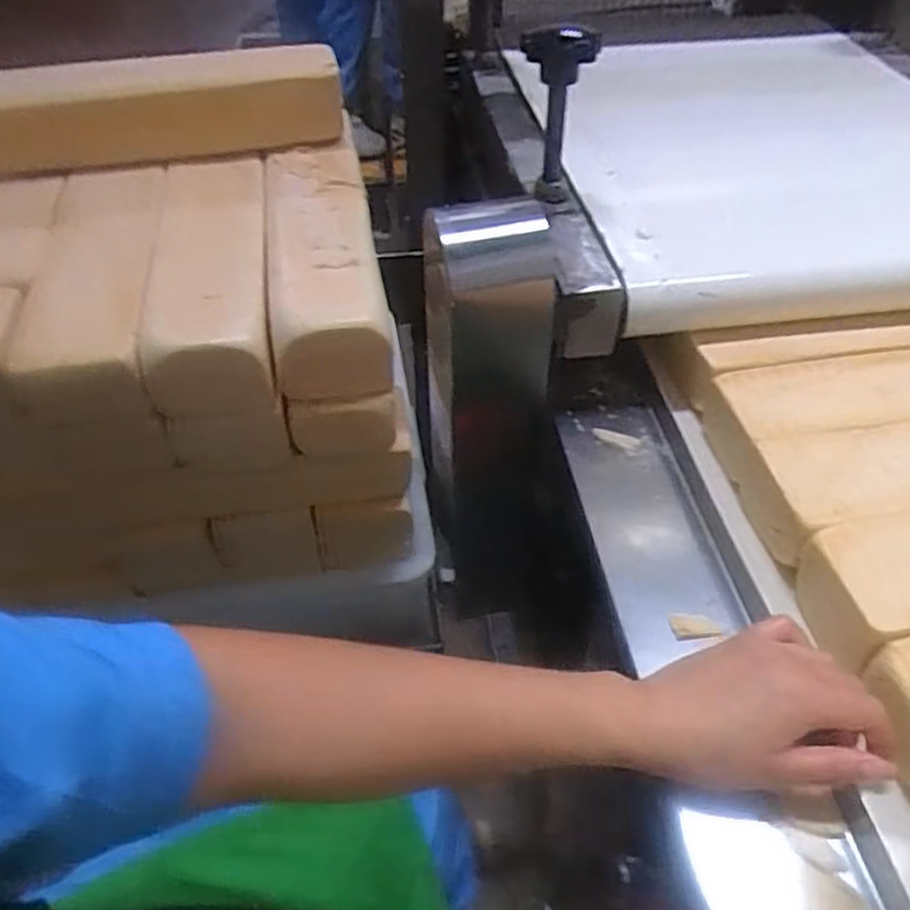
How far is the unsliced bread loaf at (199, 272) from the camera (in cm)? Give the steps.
Endpoints: (196, 163), (210, 416)
True size: about 19.1 cm
Size in pixels = sqrt((210 - 196)^2 + (416 - 163)^2) = 253 px
Focal length: about 760 px
Depth = focal length * true size / size in pixels = 760 * 19.1 / 253 = 57.4 cm
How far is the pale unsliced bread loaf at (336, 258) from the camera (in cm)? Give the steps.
Endpoints: (343, 115), (378, 393)
True size: about 21.2 cm
Size in pixels = sqrt((378 - 343)^2 + (393 - 115)^2) = 280 px
Depth = focal length * true size / size in pixels = 760 * 21.2 / 280 = 57.5 cm
